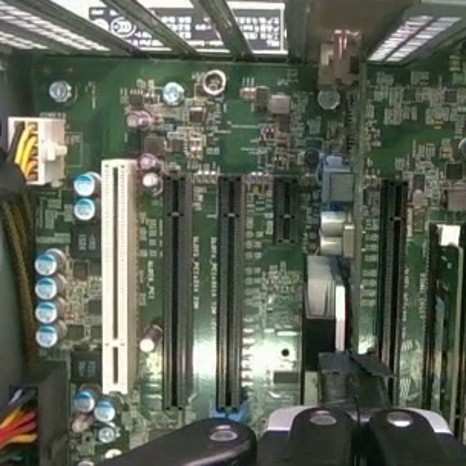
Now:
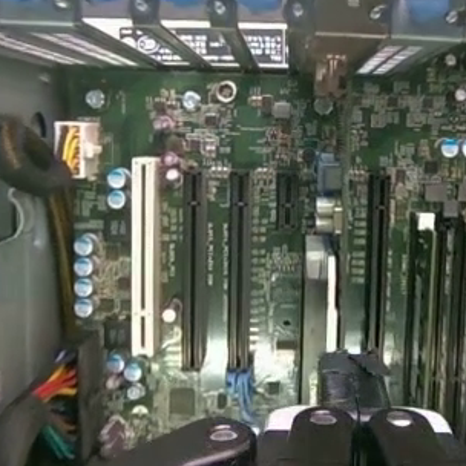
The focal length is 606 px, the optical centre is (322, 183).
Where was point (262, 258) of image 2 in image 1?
[257, 277]
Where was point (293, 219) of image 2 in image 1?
[293, 233]
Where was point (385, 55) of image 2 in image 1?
[406, 34]
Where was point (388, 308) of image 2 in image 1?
[404, 335]
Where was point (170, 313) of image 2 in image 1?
[148, 342]
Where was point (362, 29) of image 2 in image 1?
out of view
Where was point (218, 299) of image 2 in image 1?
[205, 325]
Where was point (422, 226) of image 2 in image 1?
[445, 241]
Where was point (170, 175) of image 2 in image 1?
[148, 180]
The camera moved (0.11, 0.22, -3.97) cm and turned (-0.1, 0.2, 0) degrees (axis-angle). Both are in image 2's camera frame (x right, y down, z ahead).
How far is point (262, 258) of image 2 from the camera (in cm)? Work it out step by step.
In image 1: (257, 277)
Lens distortion: small
With the camera's turn undone = (257, 277) rotated by (0.1, -0.2, 0) degrees = (255, 276)
Disparity in y = 276 − 258 = 18 px
Pixels from centre = 276 − 183 = 93 px
Depth = (focal length × move down − pixels from centre × move ahead) / disparity = (606 × 0.22 − 93 × (-3.97)) / 18 = (133.32 − (-369.21)) / 18 = 502.53 / 18 = 27.9 cm
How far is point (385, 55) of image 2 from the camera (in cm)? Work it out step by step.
In image 1: (406, 34)
Lens distortion: small
With the camera's turn undone = (406, 34) rotated by (0.1, -0.2, 0) degrees = (404, 33)
Disparity in y = 33 − 55 = -22 px
Pixels from centre = 33 − 183 = -150 px
Depth = (focal length × move down − pixels from centre × move ahead) / disparity = (606 × 0.22 − (-150) × (-3.97)) / (-22) = (133.32 − 595.5) / (-22) = -462.18 / (-22) = 21.0 cm
